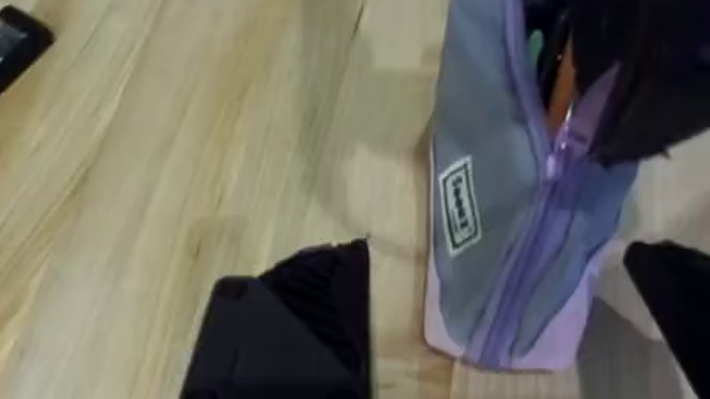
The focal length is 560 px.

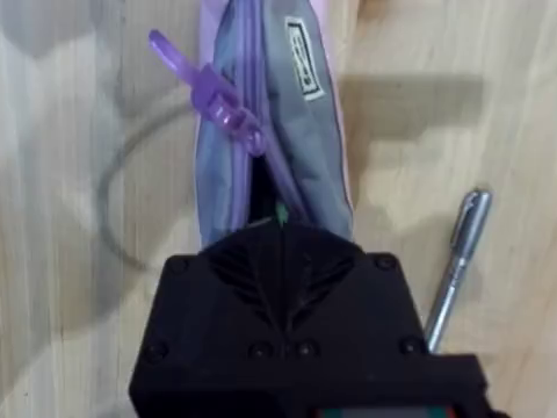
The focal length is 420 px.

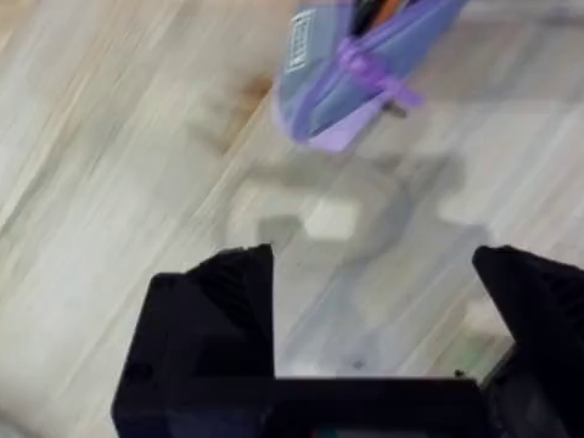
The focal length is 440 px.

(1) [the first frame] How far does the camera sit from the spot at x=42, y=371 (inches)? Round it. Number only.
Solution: 12
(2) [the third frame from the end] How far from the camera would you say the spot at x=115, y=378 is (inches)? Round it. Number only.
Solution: 11
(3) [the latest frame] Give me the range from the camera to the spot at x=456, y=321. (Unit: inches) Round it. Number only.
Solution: 15
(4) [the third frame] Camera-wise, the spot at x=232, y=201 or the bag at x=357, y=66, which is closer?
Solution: bag at x=357, y=66
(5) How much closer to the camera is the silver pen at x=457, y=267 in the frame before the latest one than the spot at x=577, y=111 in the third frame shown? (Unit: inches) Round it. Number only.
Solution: 3
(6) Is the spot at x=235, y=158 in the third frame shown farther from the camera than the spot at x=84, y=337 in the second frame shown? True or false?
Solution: true
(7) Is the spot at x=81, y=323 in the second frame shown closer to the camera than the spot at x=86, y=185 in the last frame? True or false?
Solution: true
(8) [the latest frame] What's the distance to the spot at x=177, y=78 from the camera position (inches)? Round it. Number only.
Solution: 15
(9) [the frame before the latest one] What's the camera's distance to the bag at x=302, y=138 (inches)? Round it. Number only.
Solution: 8
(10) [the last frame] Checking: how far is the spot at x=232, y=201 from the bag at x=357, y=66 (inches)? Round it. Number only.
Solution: 6
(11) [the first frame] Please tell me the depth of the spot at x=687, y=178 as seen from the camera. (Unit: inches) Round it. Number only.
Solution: 12
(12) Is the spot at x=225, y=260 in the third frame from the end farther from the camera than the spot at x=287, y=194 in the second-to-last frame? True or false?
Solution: true
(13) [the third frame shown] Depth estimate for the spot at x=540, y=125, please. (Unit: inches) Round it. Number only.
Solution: 14
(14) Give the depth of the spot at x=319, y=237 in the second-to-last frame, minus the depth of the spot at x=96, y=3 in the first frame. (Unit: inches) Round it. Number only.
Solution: -9
